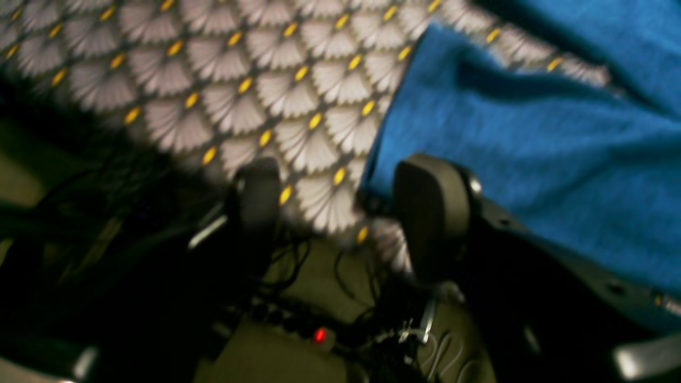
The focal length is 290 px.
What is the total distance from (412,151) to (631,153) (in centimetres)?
12.1

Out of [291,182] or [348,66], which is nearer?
[291,182]

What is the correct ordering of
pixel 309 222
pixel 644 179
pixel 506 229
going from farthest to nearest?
pixel 644 179, pixel 309 222, pixel 506 229

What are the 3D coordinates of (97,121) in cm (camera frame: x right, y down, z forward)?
(-11.5, -3.4, 13.2)

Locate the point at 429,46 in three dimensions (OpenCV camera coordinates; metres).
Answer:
(0.045, -0.080, 0.157)

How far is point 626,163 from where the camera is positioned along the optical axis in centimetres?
15.2

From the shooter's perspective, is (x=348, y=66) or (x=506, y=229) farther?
(x=348, y=66)

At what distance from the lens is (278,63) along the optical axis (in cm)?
15.0

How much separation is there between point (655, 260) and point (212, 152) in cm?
22.4

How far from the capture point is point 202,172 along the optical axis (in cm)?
13.1

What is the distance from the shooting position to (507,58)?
6.68 inches

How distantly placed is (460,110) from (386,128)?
4.0 centimetres

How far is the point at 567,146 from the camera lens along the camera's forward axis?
0.147 metres

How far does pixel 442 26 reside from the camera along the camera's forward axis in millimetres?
159

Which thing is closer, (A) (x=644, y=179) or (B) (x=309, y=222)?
(B) (x=309, y=222)

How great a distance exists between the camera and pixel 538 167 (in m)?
0.142

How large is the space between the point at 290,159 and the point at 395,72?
0.251ft

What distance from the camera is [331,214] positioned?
5.27 inches

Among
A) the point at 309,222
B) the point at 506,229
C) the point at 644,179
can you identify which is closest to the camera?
the point at 506,229

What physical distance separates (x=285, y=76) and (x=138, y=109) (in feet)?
0.234

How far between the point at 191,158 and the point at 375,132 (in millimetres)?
89

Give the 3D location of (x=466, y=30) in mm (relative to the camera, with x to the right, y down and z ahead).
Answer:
(73, -98, 172)

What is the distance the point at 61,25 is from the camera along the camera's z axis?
0.140 m
